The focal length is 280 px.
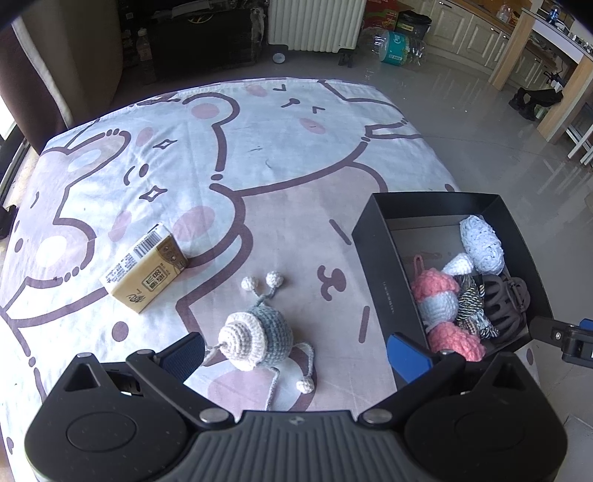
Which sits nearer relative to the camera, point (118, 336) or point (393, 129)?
point (118, 336)

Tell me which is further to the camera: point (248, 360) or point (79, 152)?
point (79, 152)

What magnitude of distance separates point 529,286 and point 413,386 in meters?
0.29

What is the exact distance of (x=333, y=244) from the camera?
0.935 feet

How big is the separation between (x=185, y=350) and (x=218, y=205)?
0.21 m

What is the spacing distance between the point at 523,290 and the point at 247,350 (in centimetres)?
29.8

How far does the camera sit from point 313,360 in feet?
0.77

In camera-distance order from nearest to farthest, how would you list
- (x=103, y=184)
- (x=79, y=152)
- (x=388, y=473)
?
(x=388, y=473), (x=103, y=184), (x=79, y=152)

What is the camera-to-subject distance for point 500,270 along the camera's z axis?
260 millimetres

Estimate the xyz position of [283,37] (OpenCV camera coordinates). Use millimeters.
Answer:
(-43, -841, 731)

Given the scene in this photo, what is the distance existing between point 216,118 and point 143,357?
391 millimetres

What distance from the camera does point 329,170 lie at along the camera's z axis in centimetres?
33.3

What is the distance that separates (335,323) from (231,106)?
1.209 ft

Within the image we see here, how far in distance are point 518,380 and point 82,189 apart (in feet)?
1.52

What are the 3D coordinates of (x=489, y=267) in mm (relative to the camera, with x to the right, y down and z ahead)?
(220, -4, 259)

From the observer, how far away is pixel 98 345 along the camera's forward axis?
0.21 meters

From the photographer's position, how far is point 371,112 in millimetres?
416

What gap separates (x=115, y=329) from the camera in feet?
0.73

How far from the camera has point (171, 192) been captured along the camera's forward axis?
296 millimetres

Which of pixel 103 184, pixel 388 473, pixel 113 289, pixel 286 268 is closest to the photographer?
pixel 388 473

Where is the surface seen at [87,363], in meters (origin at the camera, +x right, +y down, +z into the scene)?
(-0.075, 0.033, 0.074)

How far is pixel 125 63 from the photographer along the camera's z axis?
667mm
